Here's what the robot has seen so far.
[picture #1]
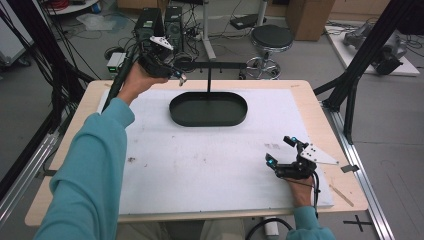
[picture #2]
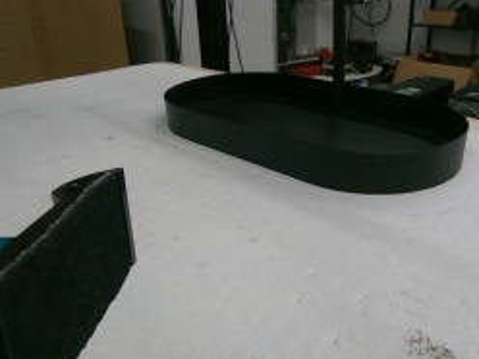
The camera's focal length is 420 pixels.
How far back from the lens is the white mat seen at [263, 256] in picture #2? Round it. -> roughly 22 cm
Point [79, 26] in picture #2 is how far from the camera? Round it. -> roughly 135 cm
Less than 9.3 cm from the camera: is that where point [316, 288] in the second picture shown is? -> no
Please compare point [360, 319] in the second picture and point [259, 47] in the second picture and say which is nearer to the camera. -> point [360, 319] in the second picture
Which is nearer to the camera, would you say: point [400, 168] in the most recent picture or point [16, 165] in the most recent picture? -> point [400, 168] in the most recent picture
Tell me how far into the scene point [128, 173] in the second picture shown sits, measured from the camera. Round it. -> roughly 32 cm
